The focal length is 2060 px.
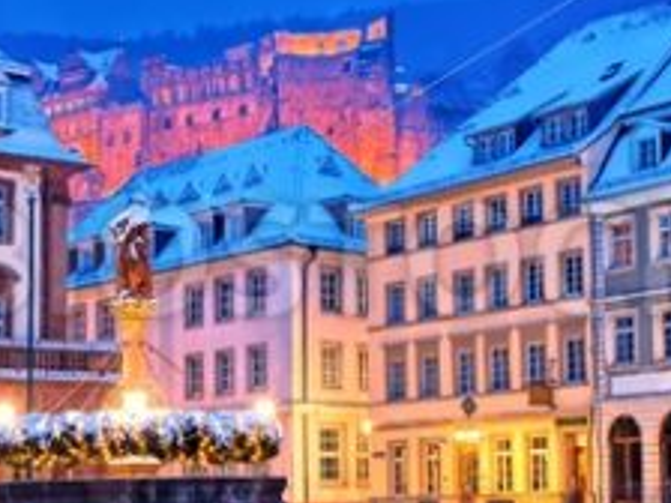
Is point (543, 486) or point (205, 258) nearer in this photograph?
point (543, 486)

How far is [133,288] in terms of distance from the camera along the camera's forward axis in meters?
36.6

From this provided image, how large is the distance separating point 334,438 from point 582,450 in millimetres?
13411

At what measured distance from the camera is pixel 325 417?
74564mm

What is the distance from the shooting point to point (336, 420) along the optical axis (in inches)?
2952

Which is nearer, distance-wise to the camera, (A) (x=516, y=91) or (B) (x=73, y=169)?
(B) (x=73, y=169)

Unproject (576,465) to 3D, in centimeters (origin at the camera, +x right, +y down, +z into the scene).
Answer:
(737, 658, 6416)

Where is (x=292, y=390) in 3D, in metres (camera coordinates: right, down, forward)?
(-1.55, 4.96, 73.60)

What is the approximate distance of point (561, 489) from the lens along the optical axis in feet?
210

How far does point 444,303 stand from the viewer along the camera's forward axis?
69.6m

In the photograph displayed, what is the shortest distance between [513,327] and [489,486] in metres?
5.27

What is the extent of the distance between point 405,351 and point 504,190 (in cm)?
770

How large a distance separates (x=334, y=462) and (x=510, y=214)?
520 inches

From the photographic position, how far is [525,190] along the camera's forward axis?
66.2 metres

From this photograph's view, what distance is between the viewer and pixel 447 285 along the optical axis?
69.4 meters

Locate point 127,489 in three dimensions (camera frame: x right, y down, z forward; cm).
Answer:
(-340, 390, 3360)

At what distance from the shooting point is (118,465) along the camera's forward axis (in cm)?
3928

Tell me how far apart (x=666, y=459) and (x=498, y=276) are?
9501mm

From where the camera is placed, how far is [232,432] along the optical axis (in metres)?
34.8

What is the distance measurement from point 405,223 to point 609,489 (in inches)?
551
